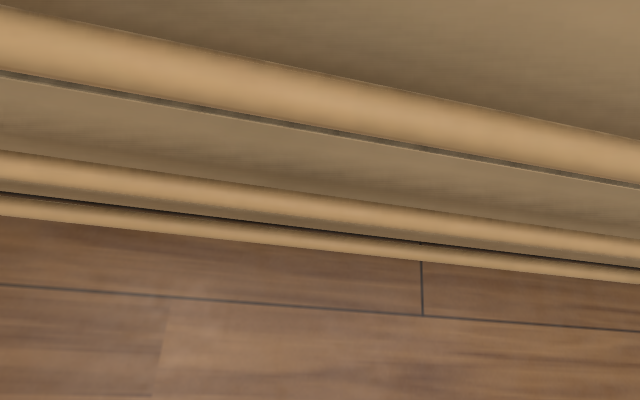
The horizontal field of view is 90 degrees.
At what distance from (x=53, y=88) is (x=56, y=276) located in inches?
16.17

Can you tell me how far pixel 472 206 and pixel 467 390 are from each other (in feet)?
1.315

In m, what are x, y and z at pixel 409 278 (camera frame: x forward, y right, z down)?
(0.622, 0.172, 0.151)

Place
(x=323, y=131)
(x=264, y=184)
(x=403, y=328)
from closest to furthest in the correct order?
(x=323, y=131) < (x=264, y=184) < (x=403, y=328)

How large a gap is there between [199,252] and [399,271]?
36.9 cm

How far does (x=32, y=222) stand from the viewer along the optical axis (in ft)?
1.683

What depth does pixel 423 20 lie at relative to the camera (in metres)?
0.147

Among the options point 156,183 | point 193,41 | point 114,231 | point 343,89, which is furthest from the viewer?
point 114,231

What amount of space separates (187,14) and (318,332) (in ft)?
1.694

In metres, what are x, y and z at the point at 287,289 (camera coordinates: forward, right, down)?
(0.567, -0.057, 0.157)

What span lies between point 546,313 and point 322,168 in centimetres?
64.1

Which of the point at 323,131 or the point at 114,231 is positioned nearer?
the point at 323,131

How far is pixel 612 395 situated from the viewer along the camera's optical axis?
2.103 feet

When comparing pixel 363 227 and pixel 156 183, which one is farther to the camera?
pixel 363 227

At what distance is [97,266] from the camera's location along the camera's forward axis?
0.514 meters

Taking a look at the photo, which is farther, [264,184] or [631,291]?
[631,291]

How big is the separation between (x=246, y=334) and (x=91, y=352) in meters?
0.224

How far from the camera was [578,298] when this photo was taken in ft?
2.270

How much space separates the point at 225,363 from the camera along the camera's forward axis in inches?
20.17

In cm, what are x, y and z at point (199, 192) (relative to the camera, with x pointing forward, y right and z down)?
(27.5, -10.2, -0.6)

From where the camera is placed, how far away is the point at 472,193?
0.341 metres

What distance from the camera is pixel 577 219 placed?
0.399m

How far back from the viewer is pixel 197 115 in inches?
9.25
